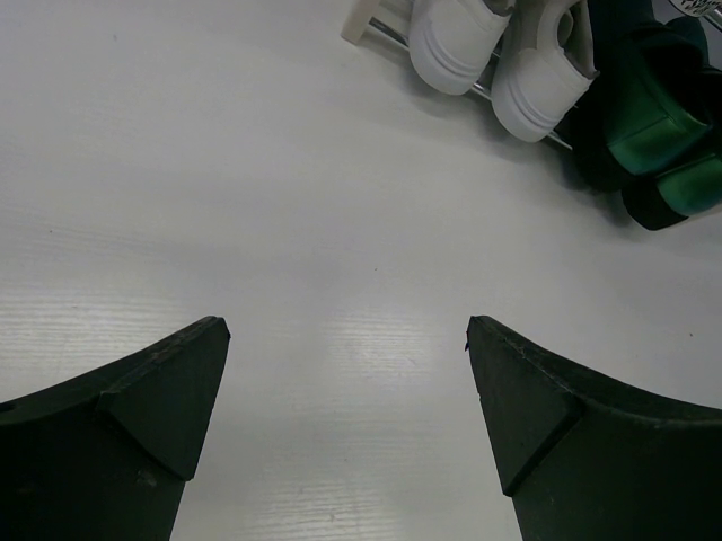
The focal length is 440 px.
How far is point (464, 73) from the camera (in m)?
0.382
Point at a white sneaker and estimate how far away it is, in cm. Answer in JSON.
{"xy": [455, 34], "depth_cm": 35.6}
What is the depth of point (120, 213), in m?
0.298
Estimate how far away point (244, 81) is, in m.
0.358
